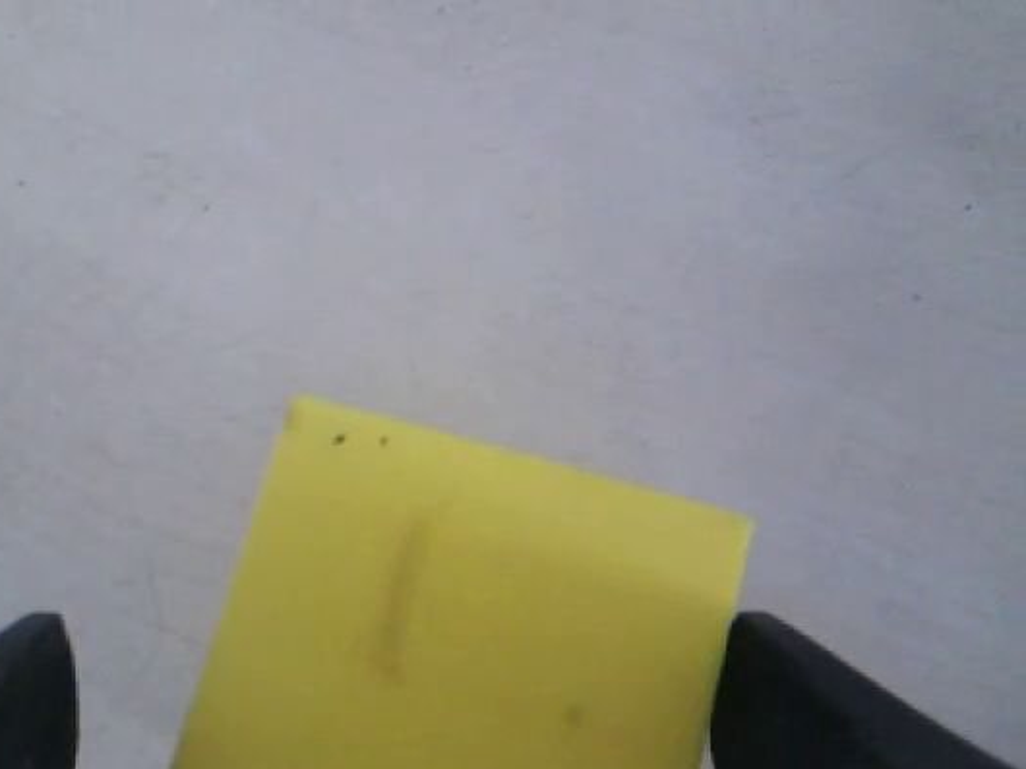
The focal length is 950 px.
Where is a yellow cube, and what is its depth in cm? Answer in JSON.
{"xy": [448, 727], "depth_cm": 11.0}
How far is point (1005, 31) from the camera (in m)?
0.187
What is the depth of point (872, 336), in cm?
17.7
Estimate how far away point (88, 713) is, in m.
0.175
